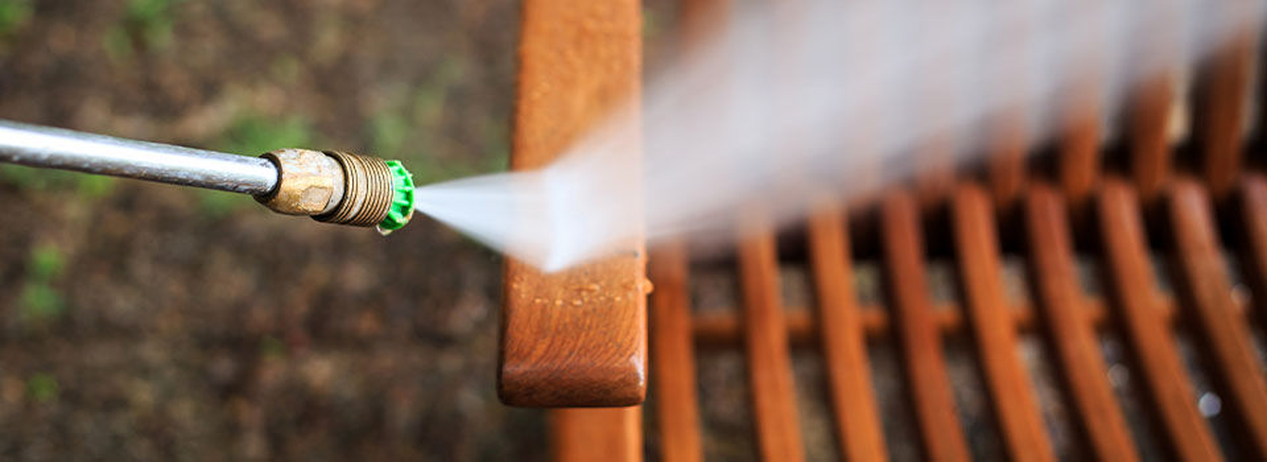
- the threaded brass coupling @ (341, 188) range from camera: 42.9 cm
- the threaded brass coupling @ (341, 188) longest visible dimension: 5.5 cm
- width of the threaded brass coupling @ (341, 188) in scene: 2.5 cm
